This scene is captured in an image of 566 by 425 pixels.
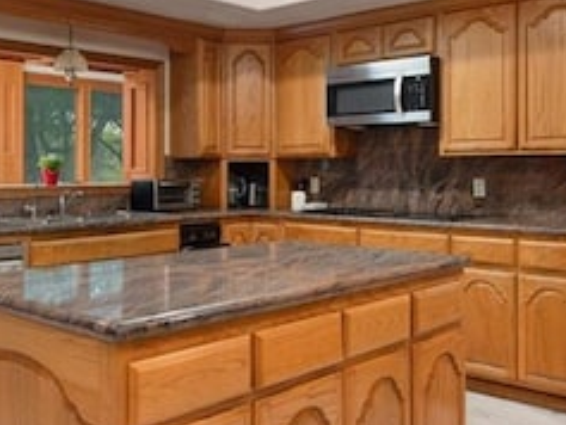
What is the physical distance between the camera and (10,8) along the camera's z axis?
3998 mm

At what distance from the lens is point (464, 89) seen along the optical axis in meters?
4.57

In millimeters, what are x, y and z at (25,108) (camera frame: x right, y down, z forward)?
(-1791, -720, 4927)

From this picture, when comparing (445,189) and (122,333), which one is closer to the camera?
(122,333)

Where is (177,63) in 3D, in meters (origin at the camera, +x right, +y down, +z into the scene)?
(-0.80, -1.12, 5.42)

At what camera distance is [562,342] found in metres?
3.96

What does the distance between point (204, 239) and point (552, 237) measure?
209 cm

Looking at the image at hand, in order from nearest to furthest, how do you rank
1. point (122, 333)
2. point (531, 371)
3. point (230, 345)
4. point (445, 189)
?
1. point (122, 333)
2. point (230, 345)
3. point (531, 371)
4. point (445, 189)

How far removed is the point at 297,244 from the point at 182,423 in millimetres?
1366

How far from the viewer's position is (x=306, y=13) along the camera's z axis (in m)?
4.88

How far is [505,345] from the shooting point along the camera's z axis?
417 centimetres

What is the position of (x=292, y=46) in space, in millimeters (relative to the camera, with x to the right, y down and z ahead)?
(55, -1221, 5386)

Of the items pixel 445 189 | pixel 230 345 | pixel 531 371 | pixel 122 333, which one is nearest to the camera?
pixel 122 333

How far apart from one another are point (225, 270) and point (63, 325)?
2.36 ft

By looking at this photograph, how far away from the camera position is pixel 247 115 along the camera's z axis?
17.9ft

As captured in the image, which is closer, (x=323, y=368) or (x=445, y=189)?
(x=323, y=368)

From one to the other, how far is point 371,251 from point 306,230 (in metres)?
2.24

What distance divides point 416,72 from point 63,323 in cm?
353

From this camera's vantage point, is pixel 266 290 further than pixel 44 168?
No

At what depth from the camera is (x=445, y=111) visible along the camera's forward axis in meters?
4.65

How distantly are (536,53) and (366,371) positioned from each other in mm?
2730

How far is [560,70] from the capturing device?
4.20 m

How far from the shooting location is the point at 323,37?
5207mm
